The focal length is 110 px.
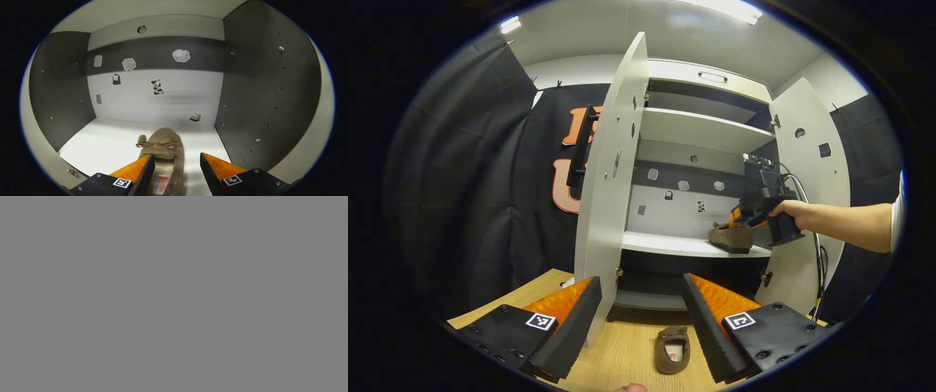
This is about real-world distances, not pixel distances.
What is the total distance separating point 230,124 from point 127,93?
33.7 centimetres

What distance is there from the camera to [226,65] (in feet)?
0.871

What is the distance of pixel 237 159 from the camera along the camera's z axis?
6.47 inches

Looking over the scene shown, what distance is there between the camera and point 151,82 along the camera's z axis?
0.323 metres

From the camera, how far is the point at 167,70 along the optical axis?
12.09 inches

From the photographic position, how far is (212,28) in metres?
0.242

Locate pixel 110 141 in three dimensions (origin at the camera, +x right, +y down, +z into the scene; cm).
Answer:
(-19.5, 14.7, 25.9)

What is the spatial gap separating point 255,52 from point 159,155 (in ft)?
0.845

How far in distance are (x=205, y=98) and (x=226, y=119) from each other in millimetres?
104

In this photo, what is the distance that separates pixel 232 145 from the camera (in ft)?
0.663

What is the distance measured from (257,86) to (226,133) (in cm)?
17.3

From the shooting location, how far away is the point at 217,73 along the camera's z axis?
0.981ft

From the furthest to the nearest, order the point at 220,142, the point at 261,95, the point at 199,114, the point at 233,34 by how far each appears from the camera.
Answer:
the point at 199,114
the point at 220,142
the point at 233,34
the point at 261,95

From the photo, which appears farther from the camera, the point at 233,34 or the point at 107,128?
the point at 107,128

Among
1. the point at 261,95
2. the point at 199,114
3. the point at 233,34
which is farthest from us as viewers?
the point at 199,114

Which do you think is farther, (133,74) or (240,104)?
(133,74)

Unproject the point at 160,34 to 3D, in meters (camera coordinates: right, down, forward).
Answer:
(-0.041, -0.217, 0.265)

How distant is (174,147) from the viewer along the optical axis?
0.558 feet

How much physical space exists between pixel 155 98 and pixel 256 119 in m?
0.288

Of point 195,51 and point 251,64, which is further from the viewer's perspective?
point 195,51

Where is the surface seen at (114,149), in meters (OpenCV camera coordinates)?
(-0.168, 0.158, 0.230)

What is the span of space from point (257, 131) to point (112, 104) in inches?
17.36

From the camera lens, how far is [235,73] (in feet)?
0.711
